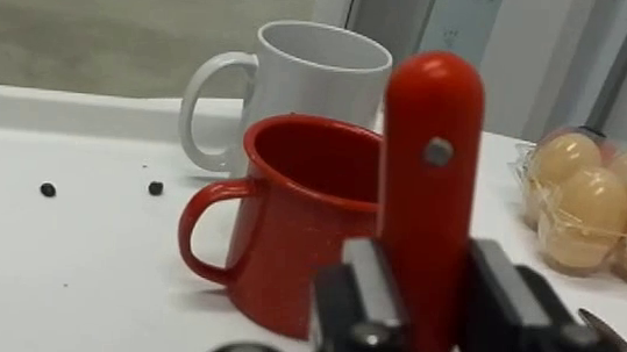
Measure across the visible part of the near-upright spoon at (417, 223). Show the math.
True size ≈ 1.7 cm
Endpoints: (379, 221), (469, 228)
Size in pixels = sqrt((469 - 379)^2 + (228 - 221)^2) = 90 px
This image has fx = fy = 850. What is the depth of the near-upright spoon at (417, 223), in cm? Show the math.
Depth = focal length * true size / size in pixels = 850 * 1.7 / 90 = 16.1 cm
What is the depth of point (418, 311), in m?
0.17
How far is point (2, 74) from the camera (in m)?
2.15
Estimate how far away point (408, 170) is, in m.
0.16
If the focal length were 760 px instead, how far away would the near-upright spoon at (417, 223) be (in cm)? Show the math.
Depth = focal length * true size / size in pixels = 760 * 1.7 / 90 = 14.4 cm
